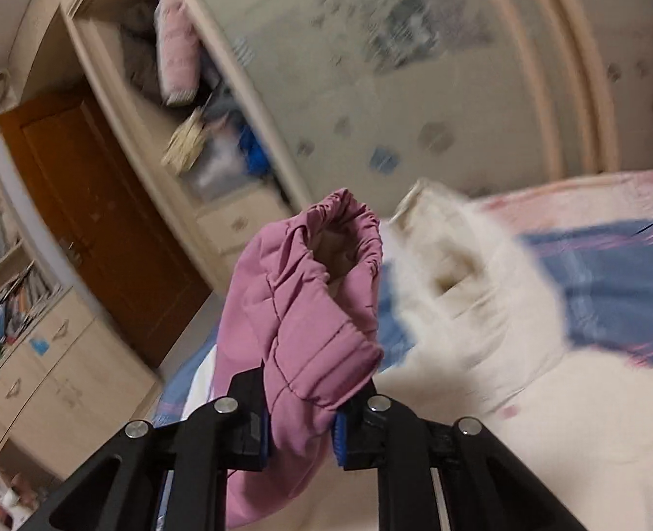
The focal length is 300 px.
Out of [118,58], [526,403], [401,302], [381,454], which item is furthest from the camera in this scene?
[118,58]

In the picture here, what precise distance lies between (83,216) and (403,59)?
1829 millimetres

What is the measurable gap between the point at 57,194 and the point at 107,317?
2.669ft

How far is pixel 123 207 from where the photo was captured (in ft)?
5.355

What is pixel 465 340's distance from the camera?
0.338m

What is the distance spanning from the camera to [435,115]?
0.677 meters

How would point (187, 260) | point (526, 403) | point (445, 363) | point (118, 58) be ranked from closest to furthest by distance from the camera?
1. point (526, 403)
2. point (445, 363)
3. point (118, 58)
4. point (187, 260)

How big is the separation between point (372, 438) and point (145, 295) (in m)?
2.030

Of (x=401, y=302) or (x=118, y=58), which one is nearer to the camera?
(x=401, y=302)

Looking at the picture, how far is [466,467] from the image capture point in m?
0.053

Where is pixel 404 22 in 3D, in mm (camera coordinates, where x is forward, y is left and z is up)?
(543, -208, 599)

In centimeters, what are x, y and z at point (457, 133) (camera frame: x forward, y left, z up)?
(68.8, -35.2, 34.8)

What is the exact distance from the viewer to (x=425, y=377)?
1.154ft

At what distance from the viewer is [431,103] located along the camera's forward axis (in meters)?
0.662

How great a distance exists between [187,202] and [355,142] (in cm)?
77.9

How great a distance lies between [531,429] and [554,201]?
569mm

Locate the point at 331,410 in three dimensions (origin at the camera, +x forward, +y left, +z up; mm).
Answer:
(83, -2, -43)

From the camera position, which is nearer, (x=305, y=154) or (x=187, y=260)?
(x=305, y=154)

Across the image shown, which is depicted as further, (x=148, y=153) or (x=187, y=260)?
(x=187, y=260)

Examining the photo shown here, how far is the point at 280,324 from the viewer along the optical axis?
0.100 metres

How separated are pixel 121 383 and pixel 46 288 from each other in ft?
2.449

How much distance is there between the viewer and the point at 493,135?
654 mm

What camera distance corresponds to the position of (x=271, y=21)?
0.610m
